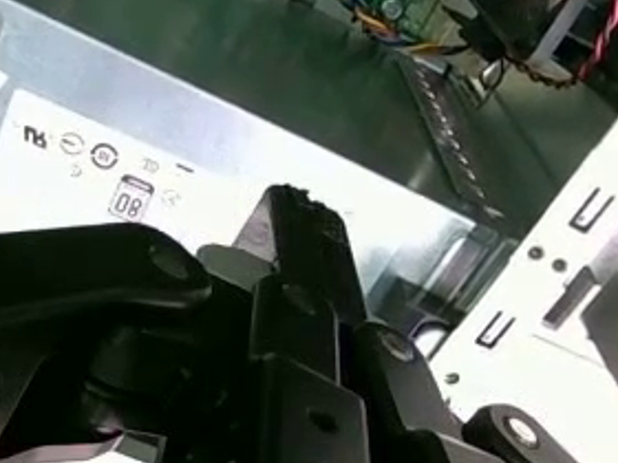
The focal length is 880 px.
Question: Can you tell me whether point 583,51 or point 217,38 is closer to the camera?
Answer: Point 583,51.

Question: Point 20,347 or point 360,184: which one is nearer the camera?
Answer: Point 20,347.

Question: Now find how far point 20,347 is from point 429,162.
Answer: 17.0 centimeters.

